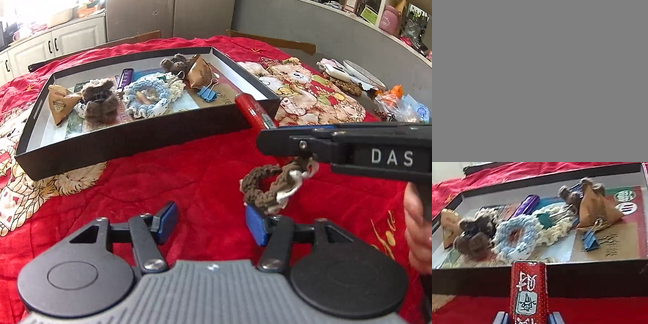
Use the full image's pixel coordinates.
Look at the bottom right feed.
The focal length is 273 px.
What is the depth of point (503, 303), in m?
0.268
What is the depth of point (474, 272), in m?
0.265
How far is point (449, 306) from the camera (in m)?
0.290
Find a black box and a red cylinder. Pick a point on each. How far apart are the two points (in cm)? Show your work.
Black box: at (592, 280), depth ≈ 22.3 cm
Red cylinder: at (529, 300), depth ≈ 14.3 cm
Gap across the image ≈ 5.3 cm
Depth gap = 22.3 - 14.3 = 8.0 cm
Total distance = √(gap across the image² + depth gap²) = √(5.3² + 8.0²) = 9.6 cm
